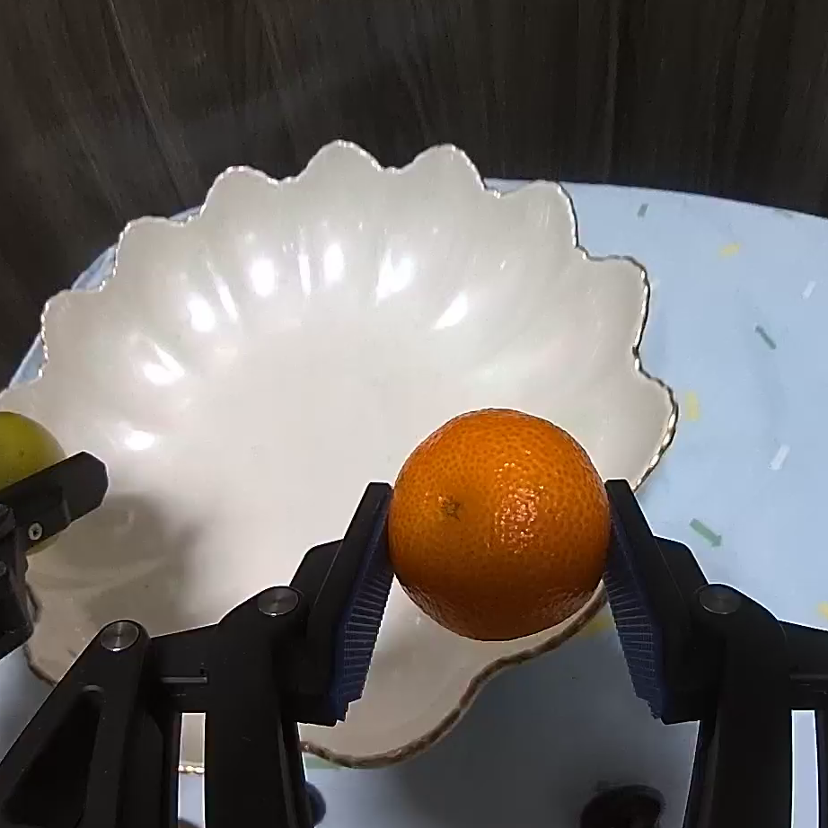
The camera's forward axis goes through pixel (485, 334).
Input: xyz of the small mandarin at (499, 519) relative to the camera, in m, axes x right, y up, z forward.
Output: (0.001, -0.029, 0.091)
